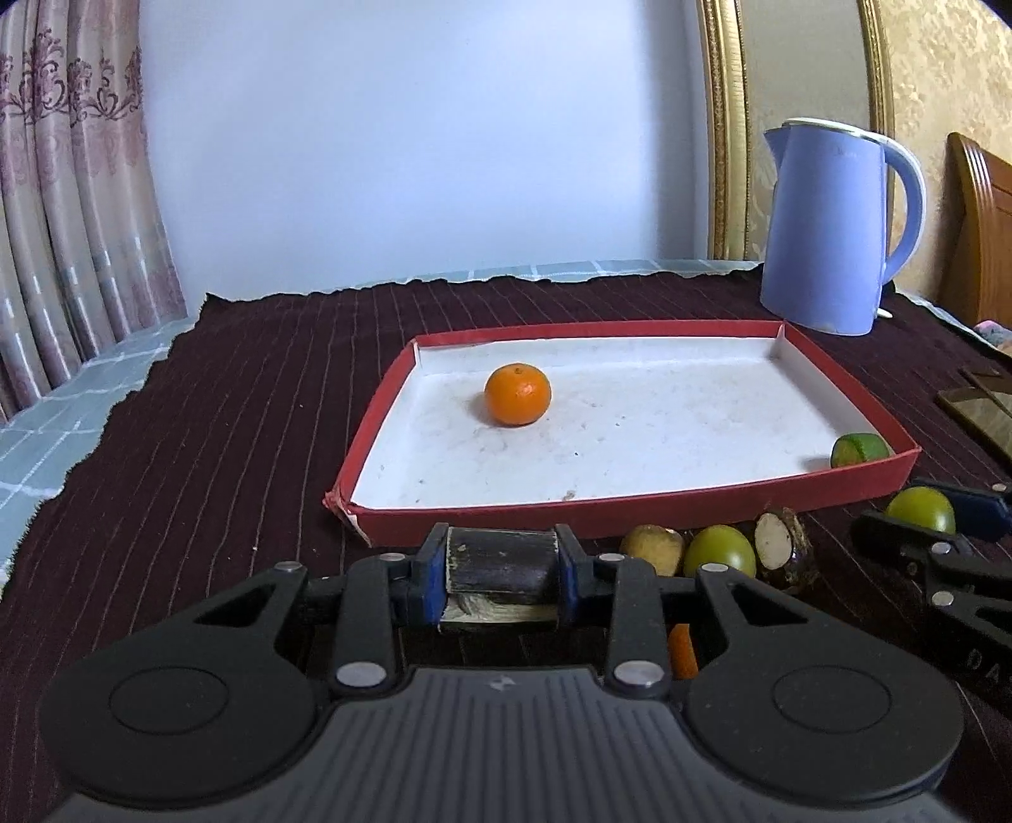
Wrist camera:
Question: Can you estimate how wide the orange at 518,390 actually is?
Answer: 42 mm

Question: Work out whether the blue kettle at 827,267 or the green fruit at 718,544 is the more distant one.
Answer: the blue kettle

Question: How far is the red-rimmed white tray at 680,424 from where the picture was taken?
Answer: 287 mm

